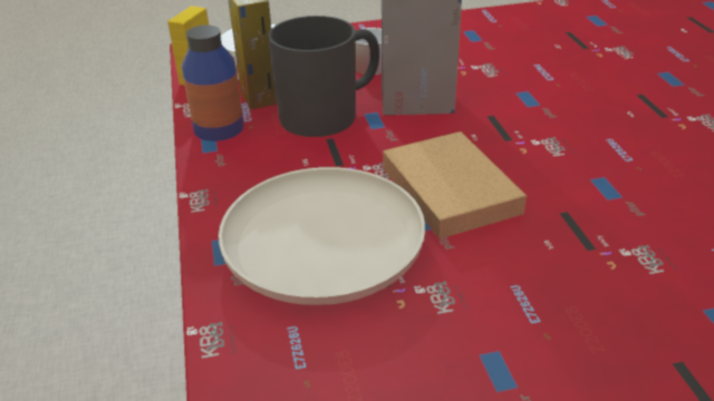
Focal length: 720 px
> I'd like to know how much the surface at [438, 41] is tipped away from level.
90°.
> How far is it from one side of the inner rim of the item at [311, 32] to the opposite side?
3.0 inches.
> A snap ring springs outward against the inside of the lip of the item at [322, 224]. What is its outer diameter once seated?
5.9 inches.
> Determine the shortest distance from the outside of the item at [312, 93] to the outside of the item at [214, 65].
1.3 inches.
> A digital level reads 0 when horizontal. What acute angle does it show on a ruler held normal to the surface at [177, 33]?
0°.
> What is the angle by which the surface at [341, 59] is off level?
89°.
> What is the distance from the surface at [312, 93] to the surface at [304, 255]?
7.1 inches.
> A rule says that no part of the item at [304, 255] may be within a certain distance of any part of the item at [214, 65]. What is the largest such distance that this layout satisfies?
4.3 inches.
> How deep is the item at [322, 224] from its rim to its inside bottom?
0.6 inches.
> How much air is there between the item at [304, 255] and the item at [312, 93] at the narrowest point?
3.2 inches.
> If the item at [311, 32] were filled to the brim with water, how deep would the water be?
3.2 inches.
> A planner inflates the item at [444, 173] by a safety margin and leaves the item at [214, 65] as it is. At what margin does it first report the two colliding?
5.9 inches.
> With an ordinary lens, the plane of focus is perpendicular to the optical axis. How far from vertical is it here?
37°.
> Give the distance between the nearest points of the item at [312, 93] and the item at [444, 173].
2.9 inches.
